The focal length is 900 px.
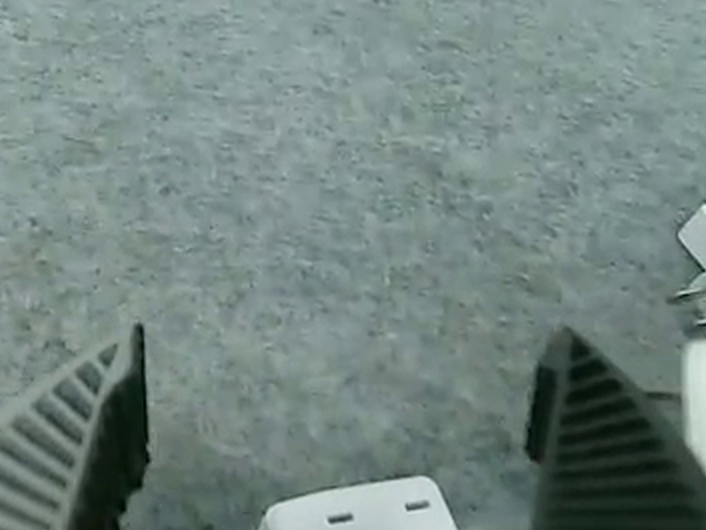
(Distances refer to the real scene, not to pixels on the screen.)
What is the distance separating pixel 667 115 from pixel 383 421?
245 millimetres

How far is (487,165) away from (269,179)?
9.7 cm

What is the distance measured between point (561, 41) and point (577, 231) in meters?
0.140

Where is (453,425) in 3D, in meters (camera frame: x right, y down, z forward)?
(0.030, 0.049, 0.287)

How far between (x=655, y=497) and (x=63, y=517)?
59 millimetres

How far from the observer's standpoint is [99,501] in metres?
0.099

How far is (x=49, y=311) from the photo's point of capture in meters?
0.269

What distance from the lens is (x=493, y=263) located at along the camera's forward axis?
34.2 cm

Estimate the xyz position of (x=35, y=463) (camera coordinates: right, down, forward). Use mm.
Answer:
(-34, 21, 95)

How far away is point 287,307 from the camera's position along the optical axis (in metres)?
0.298

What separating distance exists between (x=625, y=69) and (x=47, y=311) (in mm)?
319

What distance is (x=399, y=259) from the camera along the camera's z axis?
1.077ft

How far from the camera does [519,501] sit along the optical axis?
0.907 ft

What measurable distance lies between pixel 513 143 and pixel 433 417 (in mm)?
153

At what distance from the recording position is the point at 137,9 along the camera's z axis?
0.387 meters

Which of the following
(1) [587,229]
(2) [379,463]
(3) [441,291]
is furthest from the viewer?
(1) [587,229]

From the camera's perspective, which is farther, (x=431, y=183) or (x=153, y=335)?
(x=431, y=183)

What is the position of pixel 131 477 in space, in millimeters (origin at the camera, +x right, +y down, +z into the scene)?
(-28, 27, 115)

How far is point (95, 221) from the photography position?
29.8cm

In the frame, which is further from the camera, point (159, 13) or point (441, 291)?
point (159, 13)

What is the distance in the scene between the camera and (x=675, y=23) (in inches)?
20.10

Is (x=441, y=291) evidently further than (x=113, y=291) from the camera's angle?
Yes

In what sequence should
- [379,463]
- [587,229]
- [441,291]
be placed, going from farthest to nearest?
1. [587,229]
2. [441,291]
3. [379,463]
